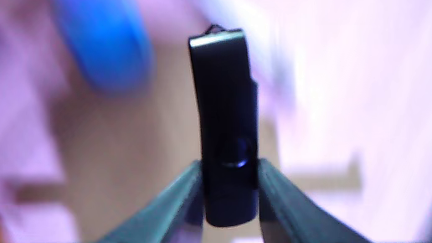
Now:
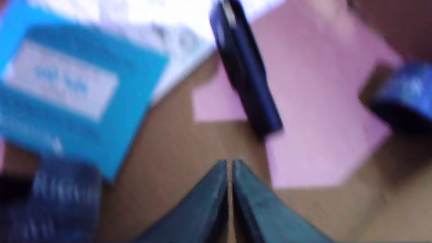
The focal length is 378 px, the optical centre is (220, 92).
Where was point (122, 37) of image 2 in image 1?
out of view
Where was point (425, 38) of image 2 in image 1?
out of view
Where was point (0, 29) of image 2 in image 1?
out of view
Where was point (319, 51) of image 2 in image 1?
out of view
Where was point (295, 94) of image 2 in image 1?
out of view
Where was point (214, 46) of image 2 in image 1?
out of view
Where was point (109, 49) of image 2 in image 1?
out of view
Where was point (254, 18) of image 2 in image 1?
out of view
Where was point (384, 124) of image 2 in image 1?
out of view
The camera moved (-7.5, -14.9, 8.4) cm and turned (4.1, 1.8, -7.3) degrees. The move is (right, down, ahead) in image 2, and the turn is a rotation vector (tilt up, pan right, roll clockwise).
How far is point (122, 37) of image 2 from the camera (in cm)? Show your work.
Same point in image 1: out of view, so can't triangulate
Depth by eye ≈ 17.9 cm
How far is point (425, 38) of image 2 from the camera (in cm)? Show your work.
Same point in image 1: out of view, so can't triangulate
Depth by eye ≈ 17.1 cm
